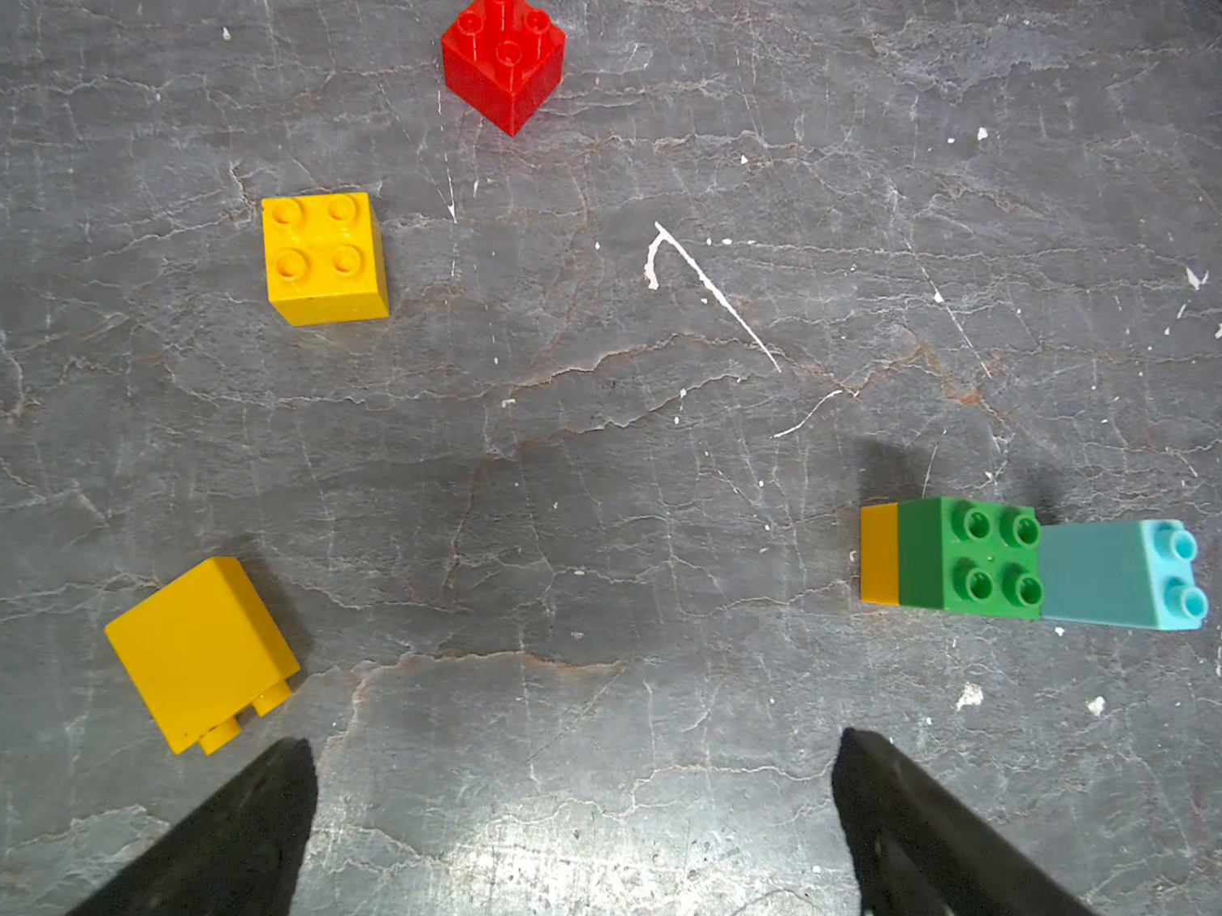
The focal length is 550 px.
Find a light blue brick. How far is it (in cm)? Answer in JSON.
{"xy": [1122, 572], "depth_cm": 17.6}
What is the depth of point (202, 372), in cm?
17.6
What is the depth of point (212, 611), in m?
0.15
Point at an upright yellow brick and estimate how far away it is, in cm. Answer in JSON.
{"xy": [320, 257], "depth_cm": 16.7}
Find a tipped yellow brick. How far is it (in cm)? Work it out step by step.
Pixel: (198, 650)
Opposite edges: (164, 587), (240, 714)
Apparent size = sqrt((240 - 164)^2 + (714 - 587)^2) = 148 px
Physical size ≈ 3.9 cm
Depth = focal length * physical size / apparent size = 550 * 3.9 / 148 = 14.5 cm
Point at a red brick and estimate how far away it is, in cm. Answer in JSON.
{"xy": [505, 59], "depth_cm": 18.4}
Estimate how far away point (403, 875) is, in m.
0.16
